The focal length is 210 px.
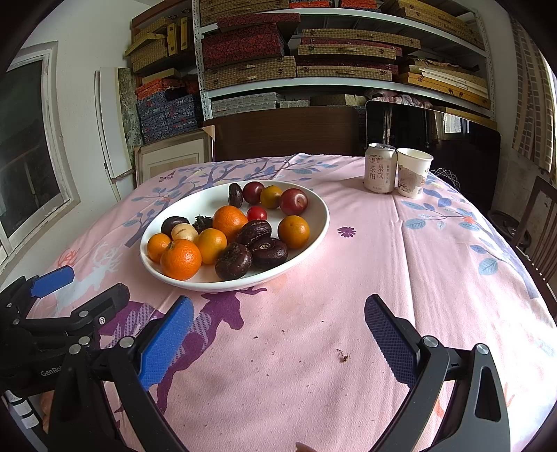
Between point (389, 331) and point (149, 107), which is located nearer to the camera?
point (389, 331)

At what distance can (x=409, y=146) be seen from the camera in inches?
35.46

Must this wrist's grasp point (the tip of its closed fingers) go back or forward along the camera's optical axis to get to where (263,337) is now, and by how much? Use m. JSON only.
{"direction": "forward", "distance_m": 0.040}

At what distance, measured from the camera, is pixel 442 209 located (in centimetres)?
29.2

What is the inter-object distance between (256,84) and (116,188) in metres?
1.130

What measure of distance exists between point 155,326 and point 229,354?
0.103m

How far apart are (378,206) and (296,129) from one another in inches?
35.16

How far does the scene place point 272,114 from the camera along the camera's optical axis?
1.035 meters

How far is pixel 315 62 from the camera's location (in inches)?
34.18

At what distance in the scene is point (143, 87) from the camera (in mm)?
1034

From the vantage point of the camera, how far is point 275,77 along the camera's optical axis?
0.912 m

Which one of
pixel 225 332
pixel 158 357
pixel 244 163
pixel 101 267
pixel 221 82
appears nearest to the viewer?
pixel 158 357

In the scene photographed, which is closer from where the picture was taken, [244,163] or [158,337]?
[158,337]

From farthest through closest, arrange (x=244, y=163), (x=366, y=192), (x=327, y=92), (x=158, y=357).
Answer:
(x=327, y=92), (x=244, y=163), (x=366, y=192), (x=158, y=357)

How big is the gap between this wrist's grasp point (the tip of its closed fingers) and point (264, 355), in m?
0.066

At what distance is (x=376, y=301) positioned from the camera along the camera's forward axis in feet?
0.298

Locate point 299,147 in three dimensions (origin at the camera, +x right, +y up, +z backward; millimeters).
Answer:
(108, 487, -1096)

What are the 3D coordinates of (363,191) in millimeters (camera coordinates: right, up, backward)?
(161, 90, -388)

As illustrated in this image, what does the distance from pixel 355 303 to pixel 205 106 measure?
1.327 m

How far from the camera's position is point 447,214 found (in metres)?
0.279

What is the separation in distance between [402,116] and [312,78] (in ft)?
1.666

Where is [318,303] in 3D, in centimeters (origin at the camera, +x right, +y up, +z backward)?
(3.7, -6.3, -19.5)

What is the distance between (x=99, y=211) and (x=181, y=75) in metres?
1.212

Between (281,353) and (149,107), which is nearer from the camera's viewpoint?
(281,353)

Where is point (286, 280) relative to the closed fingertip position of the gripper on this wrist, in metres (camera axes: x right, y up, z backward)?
(0.006, -0.009, -0.094)

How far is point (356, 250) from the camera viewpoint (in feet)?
0.818

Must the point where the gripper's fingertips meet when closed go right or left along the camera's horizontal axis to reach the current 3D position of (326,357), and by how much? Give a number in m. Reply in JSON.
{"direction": "right", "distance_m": 0.036}
